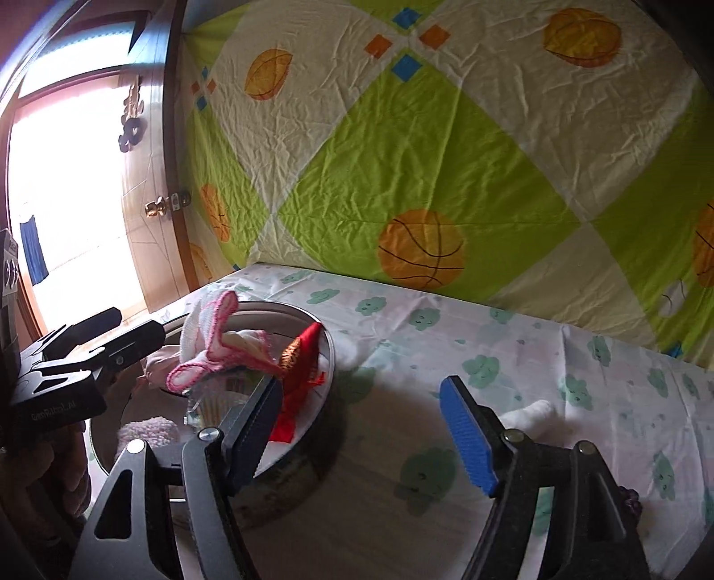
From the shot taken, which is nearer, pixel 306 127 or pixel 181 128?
pixel 306 127

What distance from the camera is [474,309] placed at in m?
0.407

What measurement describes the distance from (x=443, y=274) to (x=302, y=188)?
0.968ft

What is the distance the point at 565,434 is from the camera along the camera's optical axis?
0.615 ft

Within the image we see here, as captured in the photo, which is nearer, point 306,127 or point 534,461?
point 534,461

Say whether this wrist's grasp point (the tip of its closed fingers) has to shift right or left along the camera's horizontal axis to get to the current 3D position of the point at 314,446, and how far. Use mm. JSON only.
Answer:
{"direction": "left", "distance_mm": 32}

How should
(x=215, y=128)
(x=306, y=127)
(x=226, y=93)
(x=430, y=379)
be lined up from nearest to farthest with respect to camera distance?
(x=430, y=379)
(x=306, y=127)
(x=226, y=93)
(x=215, y=128)

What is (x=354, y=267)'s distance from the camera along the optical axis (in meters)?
0.507

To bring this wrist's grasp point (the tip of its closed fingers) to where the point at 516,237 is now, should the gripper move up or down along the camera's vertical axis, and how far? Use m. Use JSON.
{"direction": "up", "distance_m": 0.134}

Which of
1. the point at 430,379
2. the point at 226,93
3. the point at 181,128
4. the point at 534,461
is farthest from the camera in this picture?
the point at 181,128

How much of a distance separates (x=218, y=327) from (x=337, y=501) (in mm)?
164

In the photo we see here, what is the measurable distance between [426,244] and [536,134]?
9.28 inches

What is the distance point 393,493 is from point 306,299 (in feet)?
1.201

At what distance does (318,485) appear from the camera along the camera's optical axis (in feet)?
0.590

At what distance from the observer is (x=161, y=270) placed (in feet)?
2.808

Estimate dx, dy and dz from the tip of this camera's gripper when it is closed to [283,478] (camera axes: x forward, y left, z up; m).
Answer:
(0.013, 0.049, -0.070)

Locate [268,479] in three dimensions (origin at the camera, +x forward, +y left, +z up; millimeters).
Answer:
(132, 54, -101)

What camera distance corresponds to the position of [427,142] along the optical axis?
32.3 cm

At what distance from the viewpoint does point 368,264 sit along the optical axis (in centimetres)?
48.7

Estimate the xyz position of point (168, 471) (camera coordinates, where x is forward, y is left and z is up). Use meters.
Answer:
(0.055, 0.057, -0.049)

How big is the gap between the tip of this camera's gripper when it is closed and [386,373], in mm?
178

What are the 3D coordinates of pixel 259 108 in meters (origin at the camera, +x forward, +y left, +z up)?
(0.421, 0.205, 0.404)

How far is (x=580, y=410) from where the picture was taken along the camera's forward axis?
20.5 cm

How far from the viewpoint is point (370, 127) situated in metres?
0.350

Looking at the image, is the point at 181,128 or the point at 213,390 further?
the point at 181,128

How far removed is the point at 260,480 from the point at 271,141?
1.786ft

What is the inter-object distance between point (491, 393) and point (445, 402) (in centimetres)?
18.7
